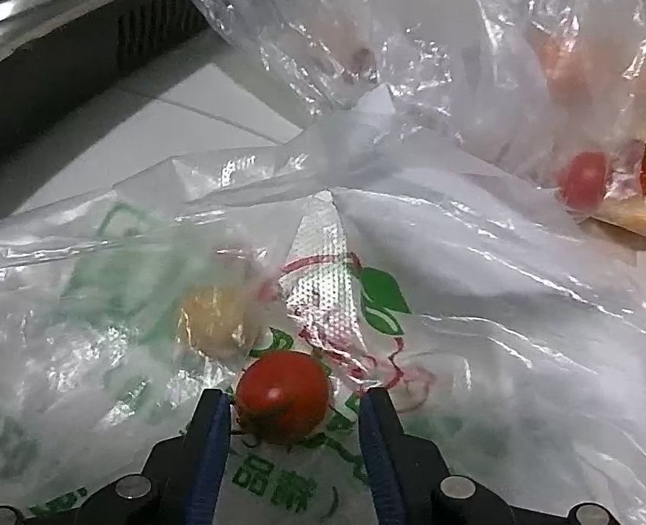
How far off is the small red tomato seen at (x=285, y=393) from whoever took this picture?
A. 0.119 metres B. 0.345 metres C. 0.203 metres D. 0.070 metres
A.

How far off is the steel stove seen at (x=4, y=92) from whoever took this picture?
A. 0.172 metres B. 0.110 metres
A.

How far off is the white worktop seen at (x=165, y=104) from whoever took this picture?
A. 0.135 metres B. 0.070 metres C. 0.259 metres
C.

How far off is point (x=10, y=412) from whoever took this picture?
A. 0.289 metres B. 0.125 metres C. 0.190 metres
B.

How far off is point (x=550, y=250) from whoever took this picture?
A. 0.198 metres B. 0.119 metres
B.

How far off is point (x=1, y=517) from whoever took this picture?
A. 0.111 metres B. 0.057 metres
B.

